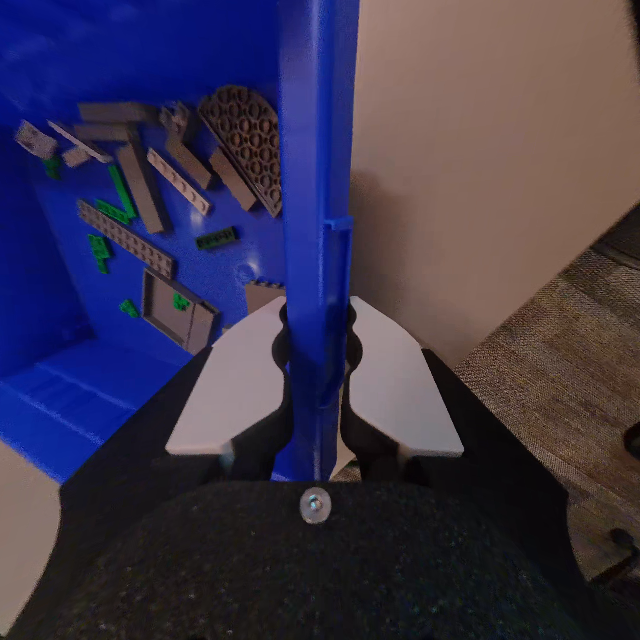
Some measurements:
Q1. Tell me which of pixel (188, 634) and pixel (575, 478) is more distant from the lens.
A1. Pixel (575, 478)

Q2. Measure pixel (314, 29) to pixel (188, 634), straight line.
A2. Approx. 12.6 centimetres

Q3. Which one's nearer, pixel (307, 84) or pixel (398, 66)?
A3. Pixel (307, 84)

